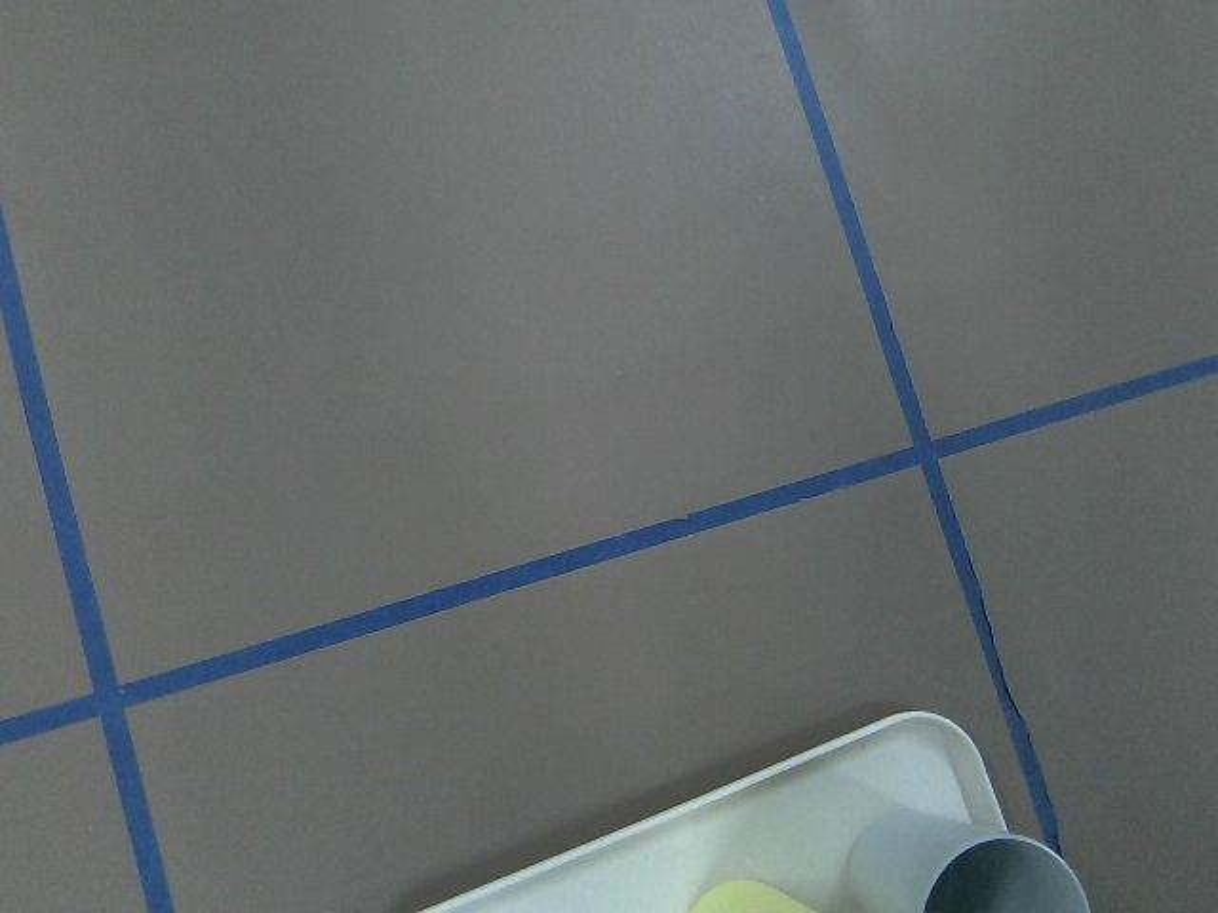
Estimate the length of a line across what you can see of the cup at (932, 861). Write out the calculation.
Actual size: about 9.4 cm
Opposite edges: (849, 861), (1062, 861)
Size in the image = 1062 - 849 = 213 px
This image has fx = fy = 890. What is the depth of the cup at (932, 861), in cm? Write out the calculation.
Distance from the camera = focal length * actual size / size in the image = 890 * 9.4 / 213 = 39.3 cm
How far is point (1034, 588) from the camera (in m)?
0.455
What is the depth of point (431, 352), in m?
0.422
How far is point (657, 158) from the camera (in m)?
0.453
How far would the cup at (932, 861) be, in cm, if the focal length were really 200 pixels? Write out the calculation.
Distance from the camera = focal length * actual size / size in the image = 200 * 9.4 / 213 = 8.8 cm
